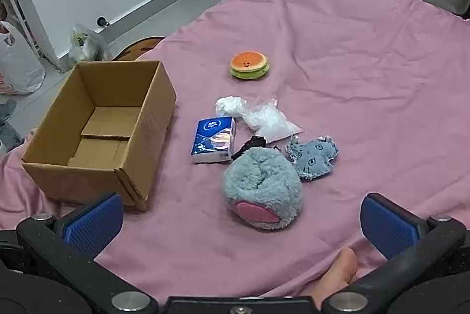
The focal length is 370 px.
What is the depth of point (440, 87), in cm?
51.6
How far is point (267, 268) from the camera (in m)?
0.37
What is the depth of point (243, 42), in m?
0.68
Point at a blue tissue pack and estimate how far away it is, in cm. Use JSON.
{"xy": [214, 140], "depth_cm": 49.2}
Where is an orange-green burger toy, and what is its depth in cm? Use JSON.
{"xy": [249, 65], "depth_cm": 59.1}
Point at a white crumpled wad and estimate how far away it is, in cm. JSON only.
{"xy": [230, 106], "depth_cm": 52.4}
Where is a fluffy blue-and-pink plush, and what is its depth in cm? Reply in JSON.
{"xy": [262, 195], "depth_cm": 37.1}
